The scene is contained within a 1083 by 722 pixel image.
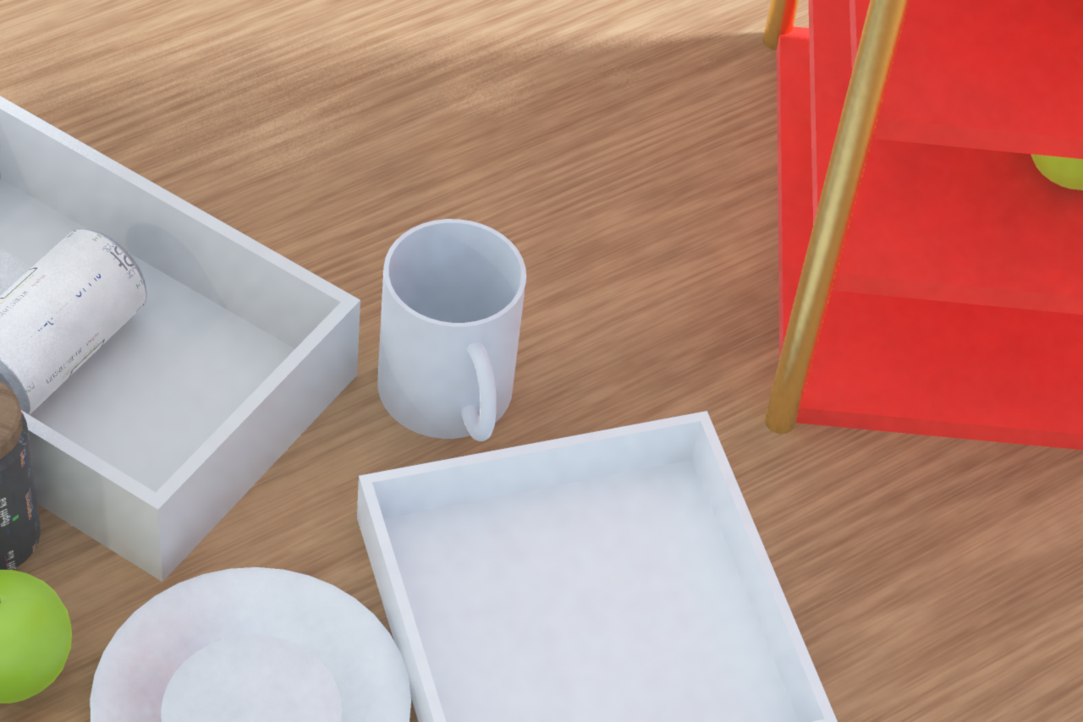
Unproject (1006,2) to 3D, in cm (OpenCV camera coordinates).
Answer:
(27.5, -21.2, 145.8)

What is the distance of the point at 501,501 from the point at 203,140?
1.202ft

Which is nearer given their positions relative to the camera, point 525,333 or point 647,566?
point 647,566

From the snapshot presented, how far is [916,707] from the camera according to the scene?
58.08 inches

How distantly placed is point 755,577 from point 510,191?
36.5 cm

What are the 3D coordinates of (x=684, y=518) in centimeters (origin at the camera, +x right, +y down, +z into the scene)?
(8.9, 9.9, 154.5)

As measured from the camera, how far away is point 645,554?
1.52 meters

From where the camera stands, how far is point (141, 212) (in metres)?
1.60

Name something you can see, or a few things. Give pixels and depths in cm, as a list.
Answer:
- can (65, 313): 153.0 cm

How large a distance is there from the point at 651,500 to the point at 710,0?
1.550 ft

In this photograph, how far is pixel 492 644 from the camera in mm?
1474

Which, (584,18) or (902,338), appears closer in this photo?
(902,338)

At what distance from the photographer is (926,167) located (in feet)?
5.09

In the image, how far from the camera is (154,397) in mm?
1570

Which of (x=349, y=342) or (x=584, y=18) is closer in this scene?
(x=349, y=342)

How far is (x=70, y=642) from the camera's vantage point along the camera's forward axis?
1.41 m

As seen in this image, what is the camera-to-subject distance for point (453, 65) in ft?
5.86

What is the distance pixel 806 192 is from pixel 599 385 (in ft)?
0.73
